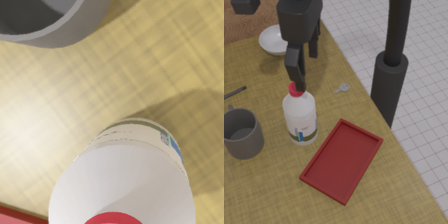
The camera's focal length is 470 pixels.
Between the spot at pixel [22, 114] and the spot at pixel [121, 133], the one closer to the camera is the spot at pixel [121, 133].
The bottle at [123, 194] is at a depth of eighteen centimetres.
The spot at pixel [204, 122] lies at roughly thirty-two centimetres from the camera.
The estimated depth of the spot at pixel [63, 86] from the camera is thirty-three centimetres.
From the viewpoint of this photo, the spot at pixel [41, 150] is thirty-four centimetres away.
